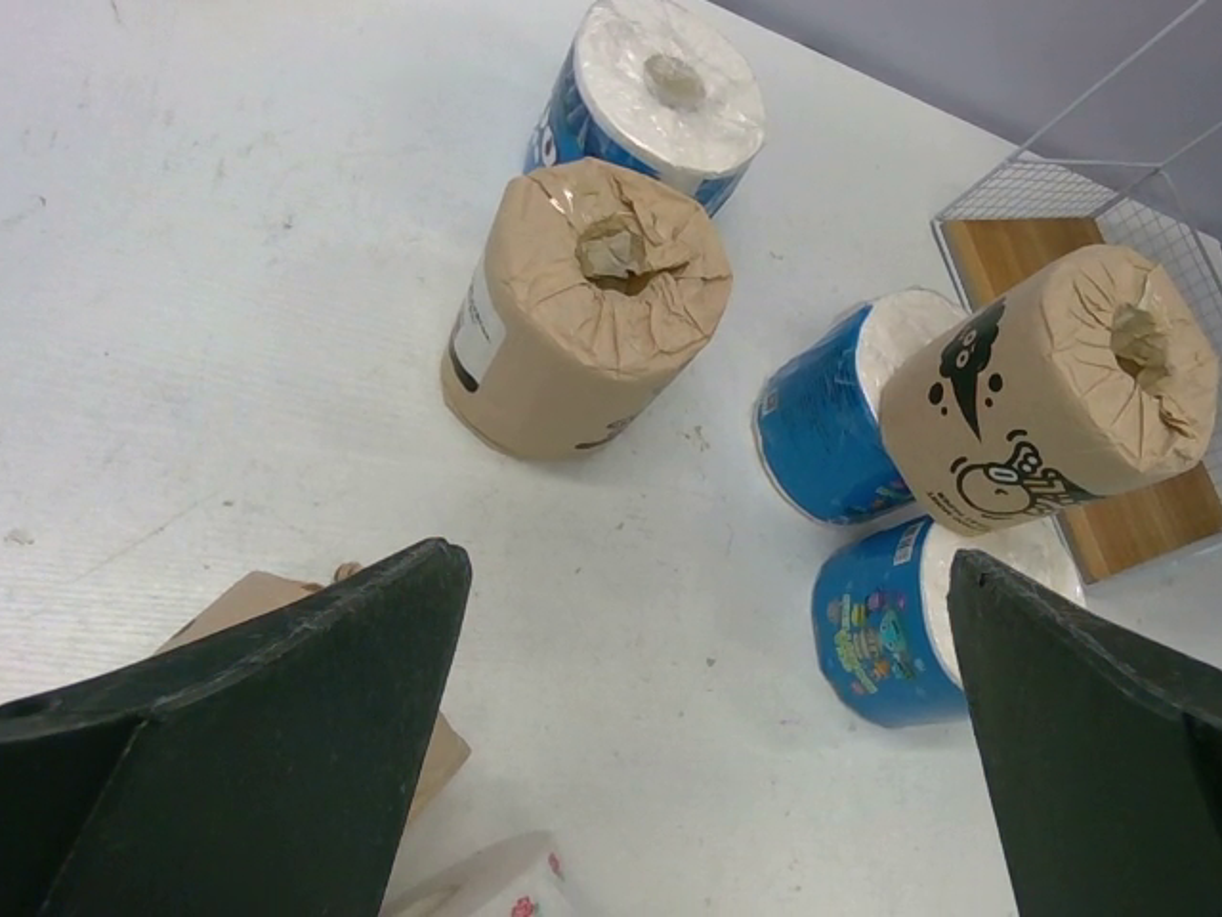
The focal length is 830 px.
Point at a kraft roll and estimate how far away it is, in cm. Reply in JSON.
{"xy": [592, 306], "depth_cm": 33.9}
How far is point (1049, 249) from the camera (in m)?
0.68
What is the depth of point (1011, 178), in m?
0.70
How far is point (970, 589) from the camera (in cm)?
13.5
